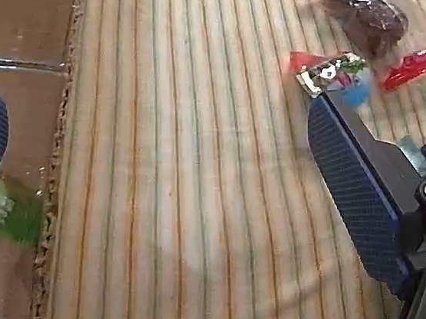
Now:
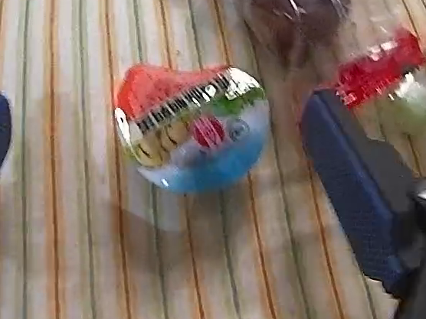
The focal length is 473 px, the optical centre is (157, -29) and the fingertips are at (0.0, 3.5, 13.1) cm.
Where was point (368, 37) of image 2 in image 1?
[416, 45]
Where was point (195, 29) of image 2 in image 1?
[320, 36]
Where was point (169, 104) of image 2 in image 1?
[321, 66]
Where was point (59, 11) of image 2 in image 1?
[240, 21]
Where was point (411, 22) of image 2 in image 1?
out of view
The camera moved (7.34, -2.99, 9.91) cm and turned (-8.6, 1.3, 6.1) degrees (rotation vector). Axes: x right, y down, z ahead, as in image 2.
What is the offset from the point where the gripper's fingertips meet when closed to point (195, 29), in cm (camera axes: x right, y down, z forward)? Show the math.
Same point in image 1: (320, 36)
Lens distortion: too large to triangulate
Estimated depth ≈ 15.2 cm
Right of the camera = (x - centre x) * depth / focal length = (195 - 157) * 15.2 / 473 = 1.2 cm
Down from the camera = (y - centre y) * depth / focal length = (29 - (-29)) * 15.2 / 473 = 1.9 cm
Offset = (right, down, depth) - fingertips = (1.2, 1.9, 15.2) - (0.0, 3.5, 13.1) = (1.2, -1.6, 2.1) cm
If I closed now, would that point be between the fingertips? no
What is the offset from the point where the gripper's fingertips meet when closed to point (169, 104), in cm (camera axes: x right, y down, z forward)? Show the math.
Same point in image 1: (321, 66)
Lens distortion: too large to triangulate
Estimated depth ≈ 12.1 cm
Right of the camera = (x - centre x) * depth / focal length = (169 - 157) * 12.1 / 473 = 0.3 cm
Down from the camera = (y - centre y) * depth / focal length = (104 - (-29)) * 12.1 / 473 = 3.4 cm
Offset = (right, down, depth) - fingertips = (0.3, 3.4, 12.1) - (0.0, 3.5, 13.1) = (0.3, -0.1, -1.0) cm
If I closed now, would that point be between the fingertips? yes
